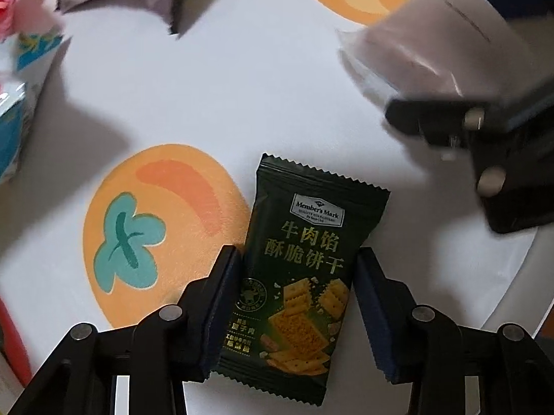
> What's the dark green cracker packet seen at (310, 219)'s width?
Approximately 0.042m.
